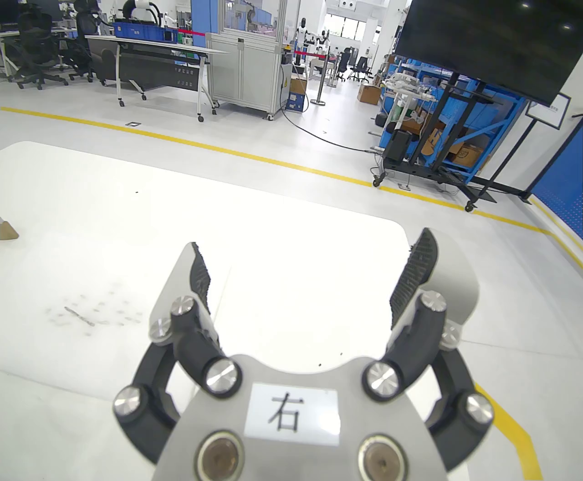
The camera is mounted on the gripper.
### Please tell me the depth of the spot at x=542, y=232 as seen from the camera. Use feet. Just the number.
6.7

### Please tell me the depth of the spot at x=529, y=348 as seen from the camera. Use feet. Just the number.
3.6

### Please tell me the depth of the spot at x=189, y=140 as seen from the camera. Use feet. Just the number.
7.2

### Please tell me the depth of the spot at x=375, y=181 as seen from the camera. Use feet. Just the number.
6.9

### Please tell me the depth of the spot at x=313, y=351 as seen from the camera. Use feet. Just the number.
0.9

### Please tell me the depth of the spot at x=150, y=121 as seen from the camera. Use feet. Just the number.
7.8

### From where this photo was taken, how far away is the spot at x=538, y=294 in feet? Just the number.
4.7

